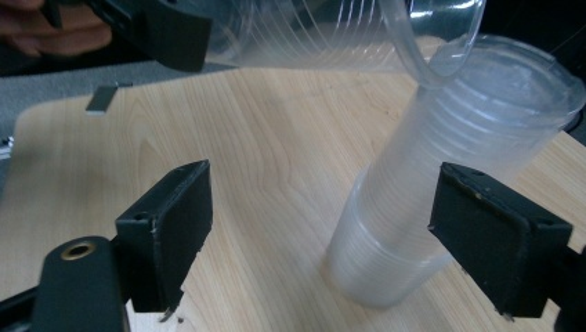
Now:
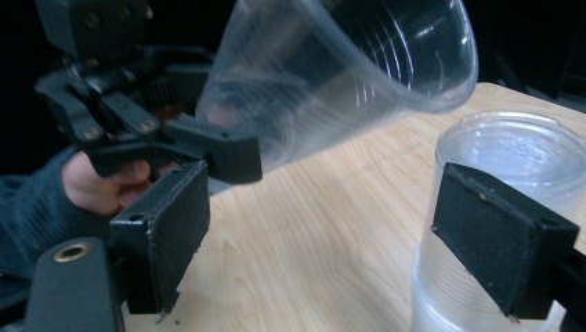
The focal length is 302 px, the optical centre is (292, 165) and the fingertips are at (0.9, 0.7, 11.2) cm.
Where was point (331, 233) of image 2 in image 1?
[264, 150]
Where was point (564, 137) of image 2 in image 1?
[556, 76]
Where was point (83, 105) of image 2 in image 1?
out of view
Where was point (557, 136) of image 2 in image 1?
[550, 74]
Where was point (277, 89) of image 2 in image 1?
out of view
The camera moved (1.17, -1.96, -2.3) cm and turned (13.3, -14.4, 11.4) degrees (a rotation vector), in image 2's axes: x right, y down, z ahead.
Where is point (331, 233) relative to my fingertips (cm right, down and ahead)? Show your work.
In image 1: (264, 150)
Lens distortion: small
With the camera's turn undone = (264, 150) rotated by (-13.3, 14.4, -11.4) degrees = (345, 219)
Parallax in x = 345 - 331 = 14 px
Pixels from centre = 345 - 292 = 53 px
Depth = (focal length * move right - pixels from centre * move ahead) / parallax = (302 * 1.17 - 53 * (-2.3)) / 14 = (353.34 - (-121.9)) / 14 = 475.24 / 14 = 33.9 cm
Right of the camera = (x - centre x) * depth / focal length = (331 - 292) * 33.9 / 302 = 4.4 cm
Down from the camera = (y - centre y) * depth / focal length = (233 - 165) * 33.9 / 302 = 7.6 cm
Offset = (right, down, depth) - fingertips = (4.4, 7.6, 33.9) - (0.9, 0.7, 11.2) = (3.5, 6.9, 22.7) cm
Between the fingers? no
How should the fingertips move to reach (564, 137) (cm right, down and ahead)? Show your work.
In image 1: (556, 76)
Lens distortion: small
With the camera's turn undone = (556, 76) rotated by (-13.3, 14.4, -11.4) degrees = (677, 64)
Parallax in x = 677 - 564 = 113 px
Pixels from centre = 677 - 292 = 385 px
Depth = (focal length * move right - pixels from centre * move ahead) / parallax = (302 * 1.17 - 385 * (-2.3)) / 113 = (353.34 - (-885.5)) / 113 = 1238.84 / 113 = 11.0 cm
Right of the camera = (x - centre x) * depth / focal length = (564 - 292) * 11.0 / 302 = 9.9 cm
Down from the camera = (y - centre y) * depth / focal length = (137 - 165) * 11.0 / 302 = -1.0 cm
Offset = (right, down, depth) - fingertips = (9.9, -1.0, 11.0) - (0.9, 0.7, 11.2) = (9.0, -1.7, -0.2) cm
Between the fingers? no
